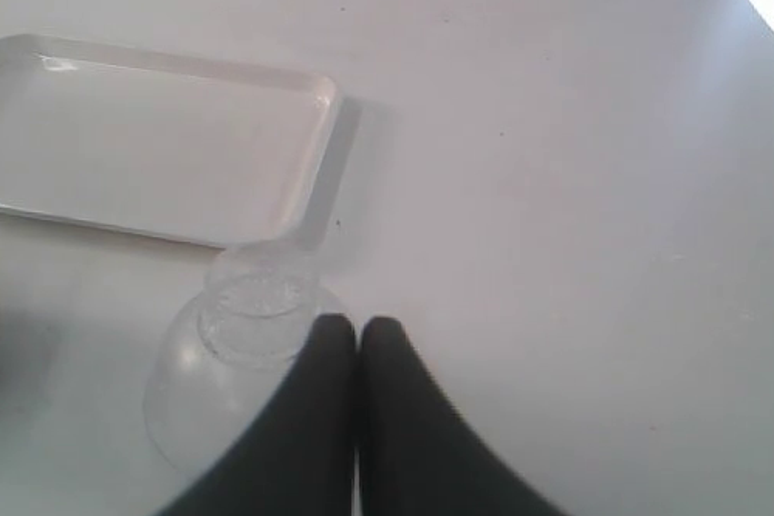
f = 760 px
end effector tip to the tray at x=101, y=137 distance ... 0.379m
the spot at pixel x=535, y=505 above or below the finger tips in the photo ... below
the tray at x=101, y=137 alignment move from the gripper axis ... left 0.147m, down 0.056m
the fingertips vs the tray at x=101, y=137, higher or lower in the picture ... lower
